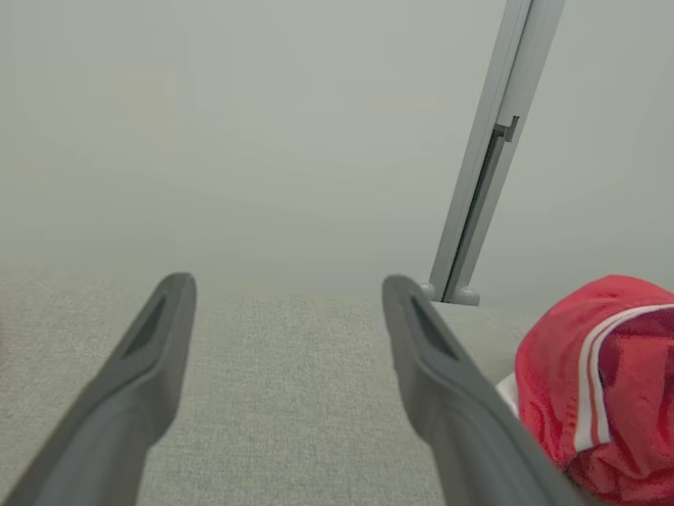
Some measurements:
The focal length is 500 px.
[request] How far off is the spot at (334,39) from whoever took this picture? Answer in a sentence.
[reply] In camera coordinates, the spot at (334,39) has a depth of 24.5 inches.
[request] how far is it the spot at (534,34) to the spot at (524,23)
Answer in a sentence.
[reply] The spot at (534,34) and the spot at (524,23) sit about 0.7 inches from each other.
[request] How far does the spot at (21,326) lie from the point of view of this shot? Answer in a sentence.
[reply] Along the camera's viewing axis, the spot at (21,326) is 13.1 inches out.
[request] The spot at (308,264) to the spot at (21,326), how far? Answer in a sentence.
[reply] The distance from the spot at (308,264) to the spot at (21,326) is 18.0 inches.
